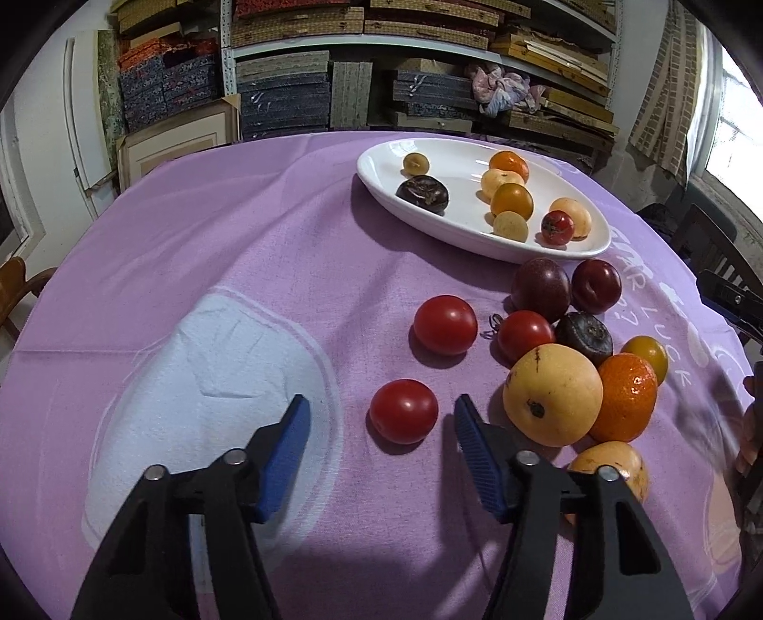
Find the true width of the red tomato. A rough figure will do. Reply in plain English.
Approximately 3 centimeters.
For this photo, is the white oval plate or the orange closer to the camera? Reply in plain English.
The orange, it seems.
How far does the big yellow fruit lie from the point of view of this shot? A rough figure will do. Reply in plain English.
I'd estimate 10 centimeters.
